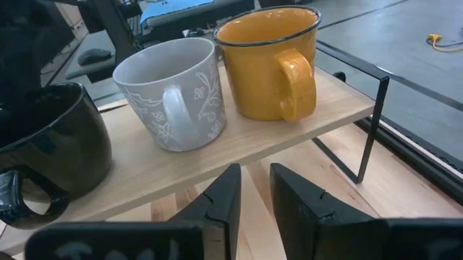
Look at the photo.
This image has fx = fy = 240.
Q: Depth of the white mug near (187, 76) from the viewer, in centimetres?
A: It's about 19.5 centimetres away.
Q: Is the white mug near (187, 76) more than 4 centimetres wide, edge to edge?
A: Yep
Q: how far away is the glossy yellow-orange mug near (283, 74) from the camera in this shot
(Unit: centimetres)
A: I'd say 21.4 centimetres.
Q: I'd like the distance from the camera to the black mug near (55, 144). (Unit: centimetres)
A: 19.0 centimetres from the camera.
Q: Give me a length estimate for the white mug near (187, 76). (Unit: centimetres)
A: That's around 12.3 centimetres.
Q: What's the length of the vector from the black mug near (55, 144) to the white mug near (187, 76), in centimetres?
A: Close to 12.1 centimetres.
